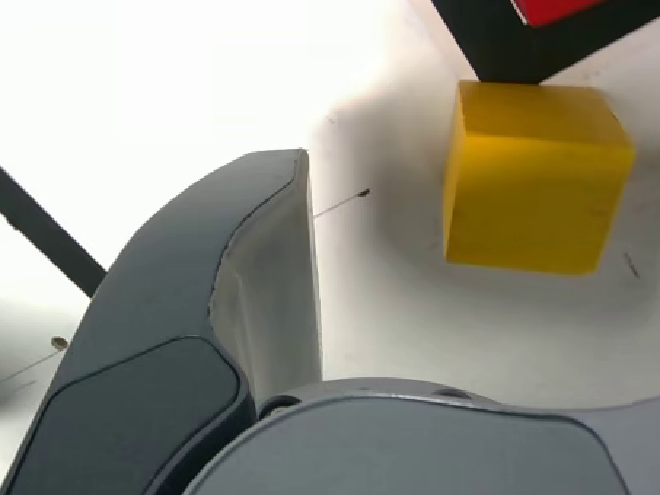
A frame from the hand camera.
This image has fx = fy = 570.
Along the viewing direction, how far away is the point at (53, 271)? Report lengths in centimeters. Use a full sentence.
The point at (53, 271) sits 24.8 cm from the camera.
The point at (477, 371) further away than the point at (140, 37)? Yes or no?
Yes.
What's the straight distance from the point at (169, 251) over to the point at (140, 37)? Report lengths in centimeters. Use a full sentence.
The point at (169, 251) and the point at (140, 37) are 11.9 cm apart.
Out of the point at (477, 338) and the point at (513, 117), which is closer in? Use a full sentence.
Out of the point at (477, 338) and the point at (513, 117), closest to the camera is the point at (513, 117).
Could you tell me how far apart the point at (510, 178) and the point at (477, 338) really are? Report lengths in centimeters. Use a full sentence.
The vector from the point at (510, 178) to the point at (477, 338) has a length of 10.3 cm.
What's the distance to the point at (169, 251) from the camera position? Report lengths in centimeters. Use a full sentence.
From the viewpoint of this photo, the point at (169, 251) is 8.9 cm away.
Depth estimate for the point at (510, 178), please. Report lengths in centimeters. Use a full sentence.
From the look of it, the point at (510, 178) is 14.4 cm from the camera.
